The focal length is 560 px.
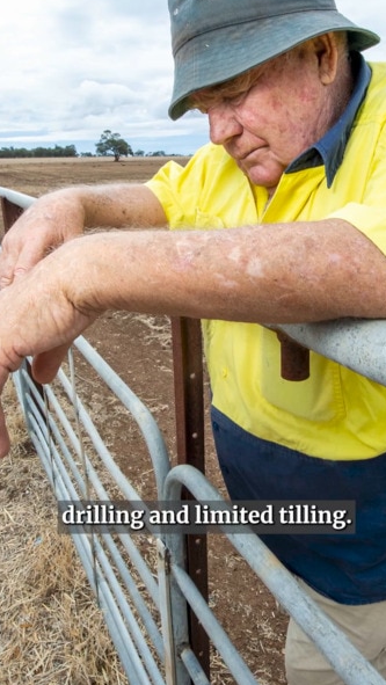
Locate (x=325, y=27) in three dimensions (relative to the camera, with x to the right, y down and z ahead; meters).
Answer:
(0.26, -0.62, 1.07)

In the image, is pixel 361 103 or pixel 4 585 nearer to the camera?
pixel 361 103

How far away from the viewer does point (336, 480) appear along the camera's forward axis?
130 cm

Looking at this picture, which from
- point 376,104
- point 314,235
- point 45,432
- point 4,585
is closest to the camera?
point 314,235

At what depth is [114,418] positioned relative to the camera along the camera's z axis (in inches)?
162

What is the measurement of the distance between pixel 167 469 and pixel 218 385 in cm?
37

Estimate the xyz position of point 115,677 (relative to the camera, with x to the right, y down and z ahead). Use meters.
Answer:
(-0.28, 1.21, 2.08)

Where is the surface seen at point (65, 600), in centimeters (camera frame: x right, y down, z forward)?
(-53, 107, 238)

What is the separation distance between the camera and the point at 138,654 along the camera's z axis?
2.07 metres

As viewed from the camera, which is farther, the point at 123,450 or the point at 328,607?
the point at 123,450

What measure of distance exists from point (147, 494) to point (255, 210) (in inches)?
92.3

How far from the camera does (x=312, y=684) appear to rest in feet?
5.20

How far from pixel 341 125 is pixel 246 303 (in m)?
0.55

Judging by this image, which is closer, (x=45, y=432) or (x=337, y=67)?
(x=337, y=67)

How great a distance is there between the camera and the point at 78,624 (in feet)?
7.46

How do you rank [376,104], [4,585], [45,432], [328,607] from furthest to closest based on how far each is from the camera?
[45,432] → [4,585] → [328,607] → [376,104]

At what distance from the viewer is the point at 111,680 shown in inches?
81.4

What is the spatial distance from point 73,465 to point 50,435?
457mm

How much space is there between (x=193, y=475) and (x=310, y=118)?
2.63 ft

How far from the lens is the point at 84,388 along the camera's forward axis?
4.50 metres

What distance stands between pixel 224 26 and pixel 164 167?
814 millimetres

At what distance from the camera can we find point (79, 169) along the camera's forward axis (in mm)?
38014

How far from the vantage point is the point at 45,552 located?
256 cm
